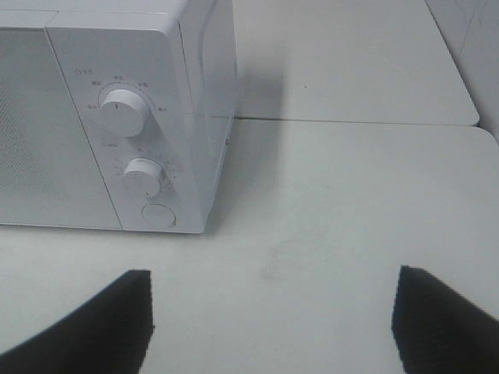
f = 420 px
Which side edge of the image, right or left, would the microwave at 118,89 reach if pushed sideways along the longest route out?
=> right
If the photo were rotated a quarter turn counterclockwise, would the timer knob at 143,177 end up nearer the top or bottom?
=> bottom
